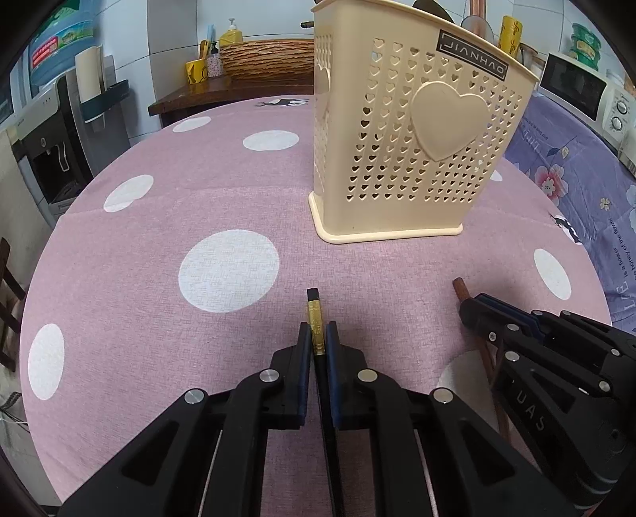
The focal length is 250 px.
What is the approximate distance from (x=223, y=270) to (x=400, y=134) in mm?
136

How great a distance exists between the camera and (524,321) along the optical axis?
0.304 feet

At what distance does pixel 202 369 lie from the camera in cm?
11.4

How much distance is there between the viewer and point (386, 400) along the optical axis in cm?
6.5

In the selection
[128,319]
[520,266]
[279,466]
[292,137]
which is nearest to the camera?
[279,466]

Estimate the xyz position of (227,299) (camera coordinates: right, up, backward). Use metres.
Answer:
(-0.056, -0.020, -0.142)

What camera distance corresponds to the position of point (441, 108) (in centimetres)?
9.7

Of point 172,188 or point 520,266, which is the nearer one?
point 520,266

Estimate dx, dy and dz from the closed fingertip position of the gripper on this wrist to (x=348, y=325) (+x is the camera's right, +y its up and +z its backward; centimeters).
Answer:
(1.7, 0.1, -0.6)

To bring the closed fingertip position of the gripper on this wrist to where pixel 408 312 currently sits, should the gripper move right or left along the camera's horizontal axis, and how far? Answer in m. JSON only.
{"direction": "right", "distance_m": 0.056}

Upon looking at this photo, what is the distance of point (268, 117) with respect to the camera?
1.107 feet

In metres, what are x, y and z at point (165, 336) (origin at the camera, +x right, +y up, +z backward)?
(-0.093, -0.042, -0.122)

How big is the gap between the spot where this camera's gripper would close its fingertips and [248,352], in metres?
0.040

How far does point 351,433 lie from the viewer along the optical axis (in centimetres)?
10.0

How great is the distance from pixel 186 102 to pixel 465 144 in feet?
2.486

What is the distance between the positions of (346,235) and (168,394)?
0.509 feet

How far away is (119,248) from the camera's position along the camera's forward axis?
15.9 centimetres

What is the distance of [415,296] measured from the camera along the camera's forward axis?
151 mm

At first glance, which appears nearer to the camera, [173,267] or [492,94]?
[492,94]

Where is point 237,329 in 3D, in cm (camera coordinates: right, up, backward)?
(-4.6, -3.6, -13.0)

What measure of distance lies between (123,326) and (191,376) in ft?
0.212

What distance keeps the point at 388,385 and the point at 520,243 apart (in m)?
0.241

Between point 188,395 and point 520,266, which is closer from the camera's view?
point 188,395

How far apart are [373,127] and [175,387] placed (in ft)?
0.566

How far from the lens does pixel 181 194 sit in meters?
0.204

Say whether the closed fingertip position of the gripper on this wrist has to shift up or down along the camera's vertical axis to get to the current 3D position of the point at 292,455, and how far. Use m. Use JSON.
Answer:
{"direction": "down", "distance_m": 0.056}

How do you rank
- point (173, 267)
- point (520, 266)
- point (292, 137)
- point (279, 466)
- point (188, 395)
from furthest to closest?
1. point (292, 137)
2. point (520, 266)
3. point (173, 267)
4. point (279, 466)
5. point (188, 395)
